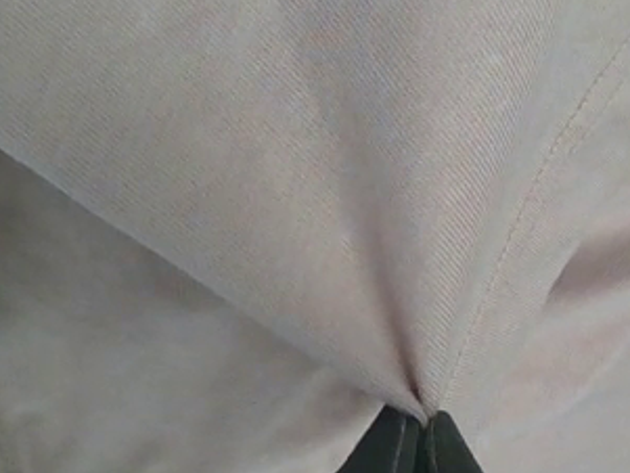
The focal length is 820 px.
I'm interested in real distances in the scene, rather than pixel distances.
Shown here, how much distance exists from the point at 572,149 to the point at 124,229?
0.094 m

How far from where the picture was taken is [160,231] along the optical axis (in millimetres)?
155

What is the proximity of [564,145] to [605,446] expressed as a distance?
5.67 inches

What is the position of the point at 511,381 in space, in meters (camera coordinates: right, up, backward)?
(0.053, -0.039, -0.215)

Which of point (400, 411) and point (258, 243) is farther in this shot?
point (258, 243)

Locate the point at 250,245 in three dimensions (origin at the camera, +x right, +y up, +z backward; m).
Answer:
(-0.012, -0.002, -0.157)

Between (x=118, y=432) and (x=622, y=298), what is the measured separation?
13.0 centimetres

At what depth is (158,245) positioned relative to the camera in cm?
15.6

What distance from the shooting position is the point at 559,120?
0.555ft

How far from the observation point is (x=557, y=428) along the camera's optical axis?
10.06 inches

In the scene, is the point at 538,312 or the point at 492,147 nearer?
the point at 492,147

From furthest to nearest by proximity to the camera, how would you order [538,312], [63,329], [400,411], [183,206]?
[538,312]
[63,329]
[183,206]
[400,411]

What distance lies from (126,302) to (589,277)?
112mm

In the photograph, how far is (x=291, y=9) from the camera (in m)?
0.146

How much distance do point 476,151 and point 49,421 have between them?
0.109 m

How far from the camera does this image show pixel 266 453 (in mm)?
199

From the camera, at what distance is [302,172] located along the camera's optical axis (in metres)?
0.156

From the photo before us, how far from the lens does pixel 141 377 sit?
0.185m

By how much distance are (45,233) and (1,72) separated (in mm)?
35

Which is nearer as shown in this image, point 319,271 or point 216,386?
point 319,271

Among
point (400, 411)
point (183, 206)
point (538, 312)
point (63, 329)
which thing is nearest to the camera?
point (400, 411)

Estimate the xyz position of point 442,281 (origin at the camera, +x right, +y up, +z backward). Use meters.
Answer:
(0.024, -0.008, -0.151)

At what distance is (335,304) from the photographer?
156 mm
